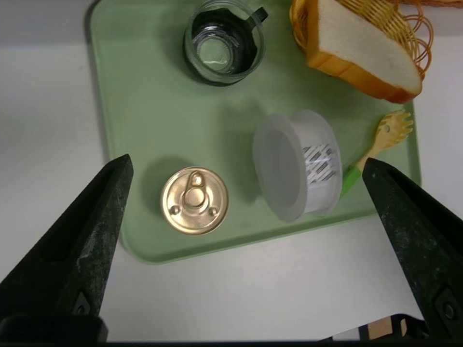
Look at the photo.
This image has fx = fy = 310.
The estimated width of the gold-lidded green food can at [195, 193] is 6 centimeters.
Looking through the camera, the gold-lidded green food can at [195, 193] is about 30 centimeters away.
